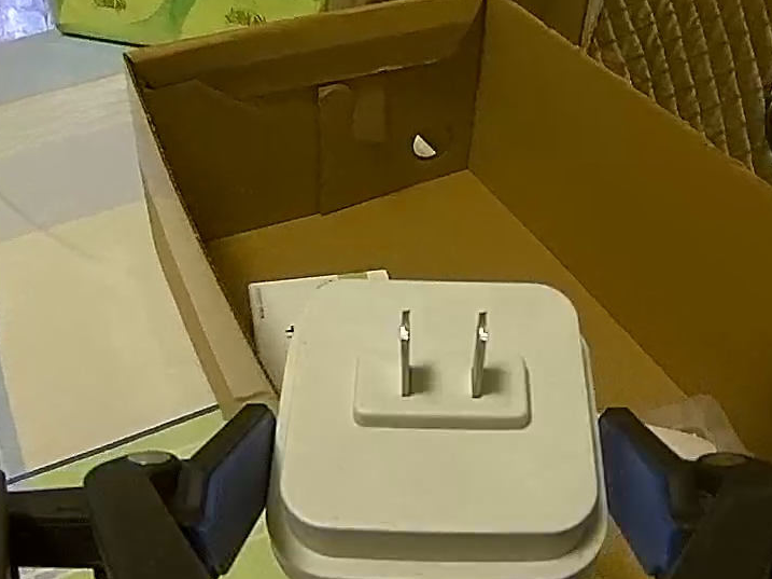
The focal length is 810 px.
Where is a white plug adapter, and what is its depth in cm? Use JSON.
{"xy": [436, 460], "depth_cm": 13.0}
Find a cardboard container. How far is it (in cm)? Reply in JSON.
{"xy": [281, 159], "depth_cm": 44.1}
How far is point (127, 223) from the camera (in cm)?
46.1
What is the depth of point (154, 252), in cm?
44.4
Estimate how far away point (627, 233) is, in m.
0.40
